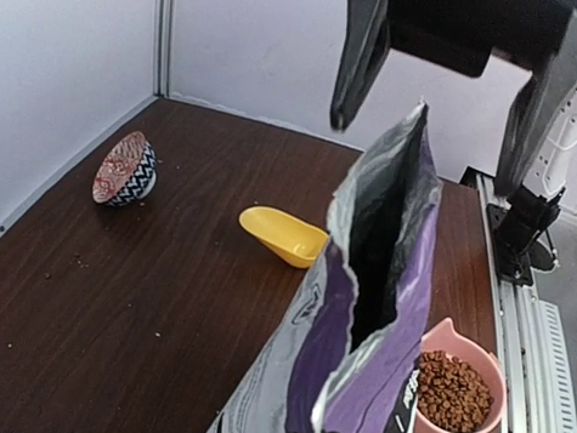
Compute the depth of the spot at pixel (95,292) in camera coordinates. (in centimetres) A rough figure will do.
45
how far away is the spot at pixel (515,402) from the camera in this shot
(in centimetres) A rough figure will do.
42
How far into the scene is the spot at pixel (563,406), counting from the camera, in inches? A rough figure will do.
16
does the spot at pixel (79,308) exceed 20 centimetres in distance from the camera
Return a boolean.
true
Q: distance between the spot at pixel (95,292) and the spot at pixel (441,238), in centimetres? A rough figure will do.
52
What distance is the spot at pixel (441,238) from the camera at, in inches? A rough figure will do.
25
